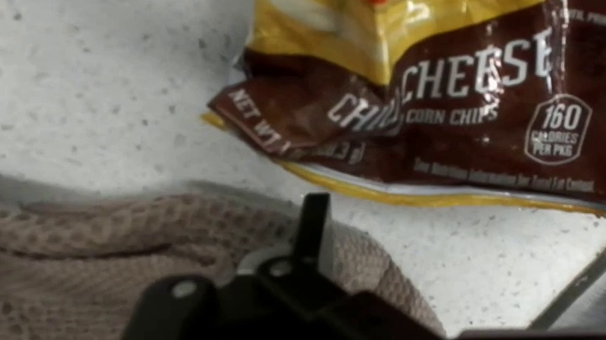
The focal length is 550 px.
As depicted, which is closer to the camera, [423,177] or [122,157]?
[423,177]

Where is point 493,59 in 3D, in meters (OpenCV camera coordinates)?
(0.048, -0.028, 0.134)

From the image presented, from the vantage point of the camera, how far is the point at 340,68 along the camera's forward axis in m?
0.135

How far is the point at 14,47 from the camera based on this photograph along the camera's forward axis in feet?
0.534

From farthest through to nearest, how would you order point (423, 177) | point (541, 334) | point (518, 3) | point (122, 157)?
point (122, 157) > point (423, 177) > point (518, 3) > point (541, 334)

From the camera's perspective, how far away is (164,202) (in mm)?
169

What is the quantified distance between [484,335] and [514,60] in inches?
2.84

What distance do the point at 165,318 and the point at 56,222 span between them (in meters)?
0.078

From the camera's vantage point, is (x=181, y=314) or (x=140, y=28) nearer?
(x=181, y=314)

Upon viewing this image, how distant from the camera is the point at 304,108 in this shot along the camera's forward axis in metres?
0.139

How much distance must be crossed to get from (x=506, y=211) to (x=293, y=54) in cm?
10.0

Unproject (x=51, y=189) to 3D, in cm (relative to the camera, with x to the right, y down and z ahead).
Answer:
(-7.9, 0.6, 18.7)

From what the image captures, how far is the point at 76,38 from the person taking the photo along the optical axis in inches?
6.31

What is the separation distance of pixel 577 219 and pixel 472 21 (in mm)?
100

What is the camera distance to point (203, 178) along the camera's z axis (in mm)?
183

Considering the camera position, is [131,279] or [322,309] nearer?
[322,309]

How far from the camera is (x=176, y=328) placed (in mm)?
101

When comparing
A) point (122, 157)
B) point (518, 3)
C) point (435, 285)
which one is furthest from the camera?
point (435, 285)

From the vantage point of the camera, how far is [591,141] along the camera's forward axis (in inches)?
5.75

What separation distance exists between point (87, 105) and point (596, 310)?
20.0cm

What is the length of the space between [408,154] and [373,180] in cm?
1.3

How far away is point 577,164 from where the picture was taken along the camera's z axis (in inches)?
5.85

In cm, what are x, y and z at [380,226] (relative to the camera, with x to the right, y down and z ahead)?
(2.8, 2.0, 19.3)
